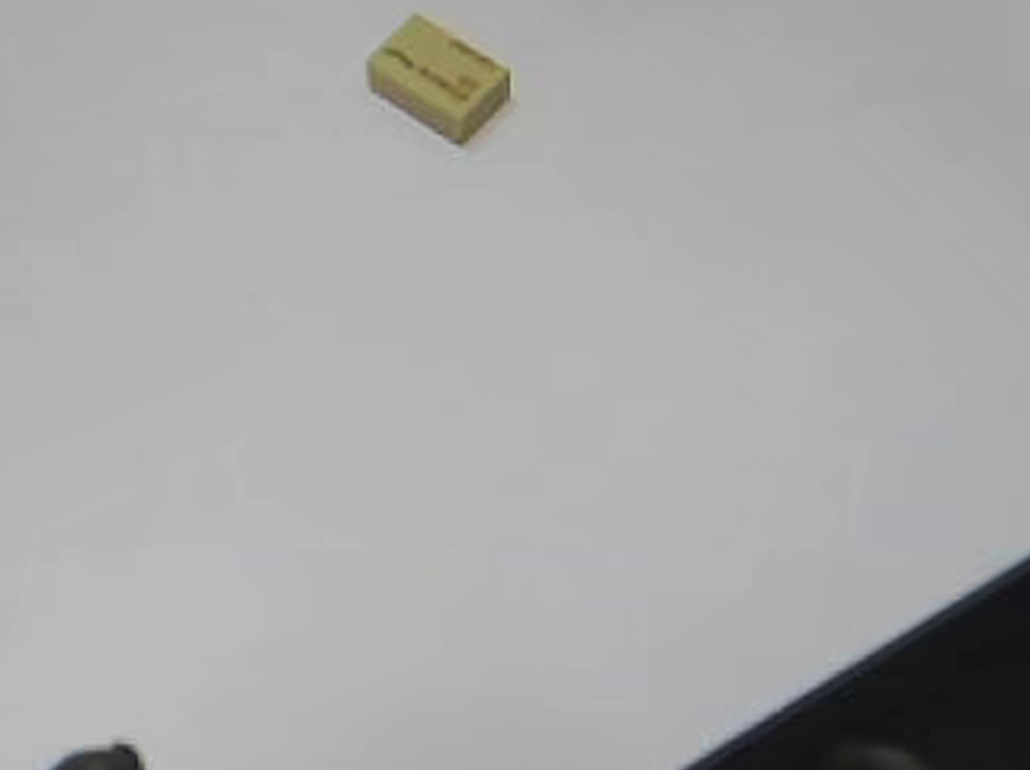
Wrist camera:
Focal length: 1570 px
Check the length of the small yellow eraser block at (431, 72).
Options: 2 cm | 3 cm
3 cm
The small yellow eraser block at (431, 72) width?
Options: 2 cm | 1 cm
2 cm
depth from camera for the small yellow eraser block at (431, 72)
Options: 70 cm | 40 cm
40 cm
